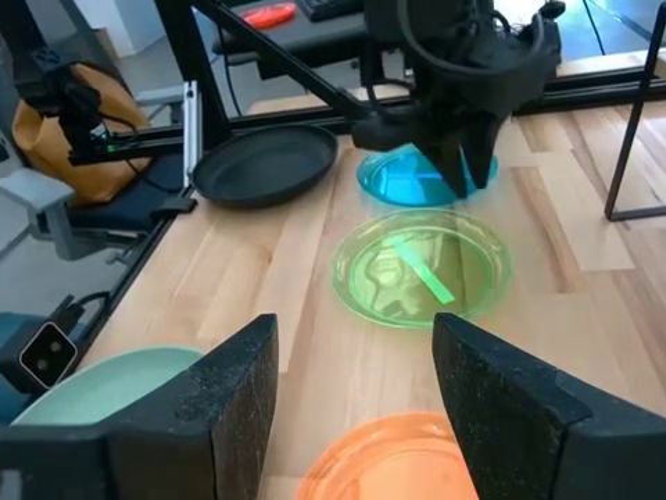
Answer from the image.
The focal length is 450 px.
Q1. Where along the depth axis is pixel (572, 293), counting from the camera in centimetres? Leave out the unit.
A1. 35.8

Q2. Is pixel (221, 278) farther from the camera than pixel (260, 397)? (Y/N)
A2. Y

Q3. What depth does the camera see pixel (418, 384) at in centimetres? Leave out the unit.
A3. 31.8

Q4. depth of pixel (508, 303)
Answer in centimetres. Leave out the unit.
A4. 36.1

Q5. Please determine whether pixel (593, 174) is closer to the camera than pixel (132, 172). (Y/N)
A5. Y

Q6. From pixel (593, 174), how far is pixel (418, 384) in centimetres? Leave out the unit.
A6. 31.5

